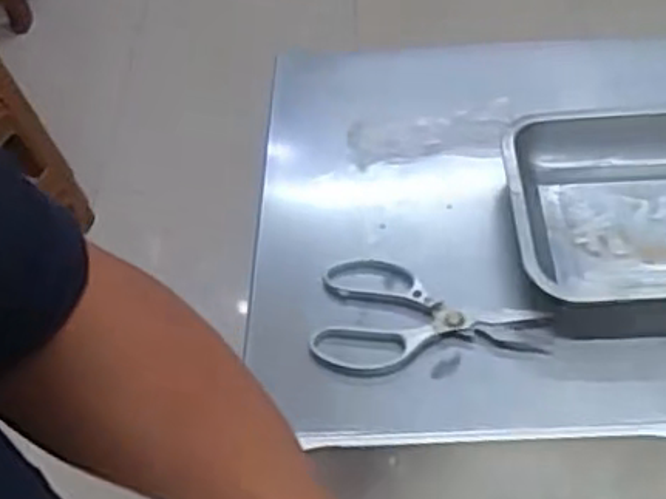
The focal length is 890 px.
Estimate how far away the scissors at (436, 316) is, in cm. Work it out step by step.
Edges: (309, 348), (548, 348)
Actual span across the line of sight ≈ 20.2 cm
Span in the image = 548 − 309 = 239 px
Distance = focal length × actual span / span in the image = 890 × 20.2 / 239 = 75.2 cm
